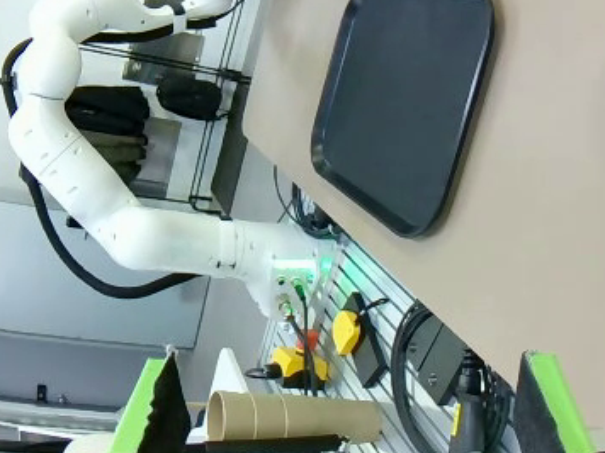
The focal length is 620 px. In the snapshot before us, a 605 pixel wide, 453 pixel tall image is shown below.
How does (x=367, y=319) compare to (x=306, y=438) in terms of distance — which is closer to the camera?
(x=306, y=438)

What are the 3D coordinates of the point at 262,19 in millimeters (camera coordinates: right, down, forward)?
(-303, -1522, 4354)

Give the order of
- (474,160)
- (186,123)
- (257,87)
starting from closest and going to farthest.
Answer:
(474,160) < (257,87) < (186,123)

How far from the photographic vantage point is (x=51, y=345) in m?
4.61

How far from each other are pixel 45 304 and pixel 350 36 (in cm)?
427.1

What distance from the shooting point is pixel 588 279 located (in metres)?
0.40

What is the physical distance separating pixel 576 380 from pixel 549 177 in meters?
0.16

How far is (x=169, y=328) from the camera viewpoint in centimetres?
488.6

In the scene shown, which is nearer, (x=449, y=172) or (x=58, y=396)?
(x=449, y=172)

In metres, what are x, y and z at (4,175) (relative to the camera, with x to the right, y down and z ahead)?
(-2.227, -0.364, 4.220)

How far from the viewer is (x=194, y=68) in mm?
4270

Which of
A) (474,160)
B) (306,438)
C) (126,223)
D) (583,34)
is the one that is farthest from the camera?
(126,223)

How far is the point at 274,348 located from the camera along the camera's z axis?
1.21 m

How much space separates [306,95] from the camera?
0.93m

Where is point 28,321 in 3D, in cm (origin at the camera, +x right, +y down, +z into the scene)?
(-214.2, 75.0, 445.1)

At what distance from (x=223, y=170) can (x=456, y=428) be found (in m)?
4.10

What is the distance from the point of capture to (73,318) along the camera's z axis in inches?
180.12

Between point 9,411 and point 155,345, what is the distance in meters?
1.37

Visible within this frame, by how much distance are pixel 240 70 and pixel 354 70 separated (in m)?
3.78

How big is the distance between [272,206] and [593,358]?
3.22 m

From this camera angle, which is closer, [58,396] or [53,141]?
[53,141]

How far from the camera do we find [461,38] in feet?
1.87

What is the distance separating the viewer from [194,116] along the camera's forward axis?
4183mm
